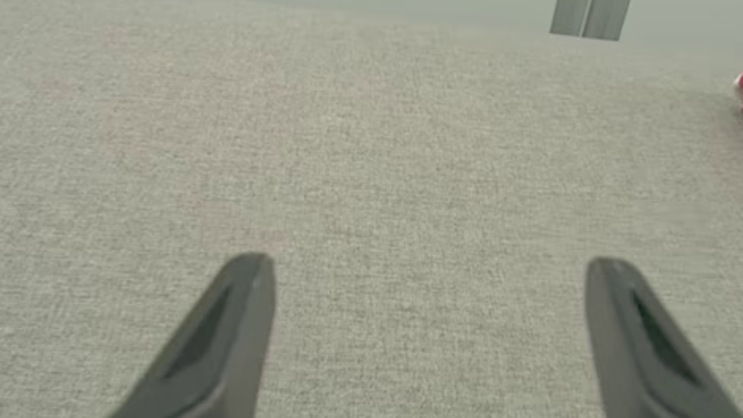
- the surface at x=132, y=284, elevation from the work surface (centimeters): 0.0
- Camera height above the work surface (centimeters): 18.4
